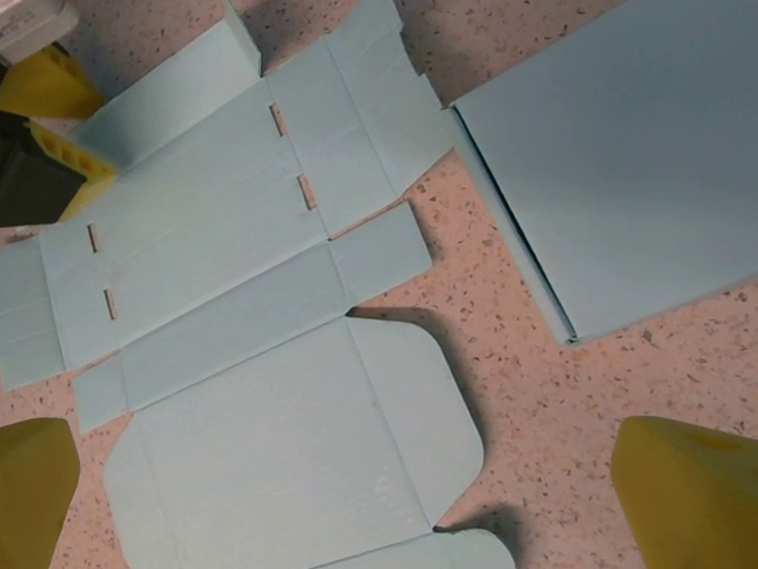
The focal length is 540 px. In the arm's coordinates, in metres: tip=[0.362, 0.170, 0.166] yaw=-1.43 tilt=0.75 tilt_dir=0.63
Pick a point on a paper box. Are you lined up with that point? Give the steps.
Paper box: at (264, 253)
Where the gripper would land if it went straight down: (487, 383)
Offset right in the picture: about -0.110 m
Offset up in the picture: about 0.065 m
Picture right, in the arm's axes = (cos(yaw), sin(yaw)) = (cos(-1.43), sin(-1.43)) = (0.140, -0.990)
Picture up, in the arm's axes = (-sin(yaw), cos(yaw)) = (0.990, 0.140)
Move = offset right * picture right + offset up * picture up = -0.110 * (0.140, -0.990) + 0.065 * (0.990, 0.140) = (0.049, 0.118) m
Goal = tip + move = (0.362, 0.170) + (0.049, 0.118) = (0.411, 0.288) m
Distance to move = sqrt(0.049^2 + 0.118^2) = 0.128 m
Lined up (within 0.02 m)? 0.128 >= 0.02, so no
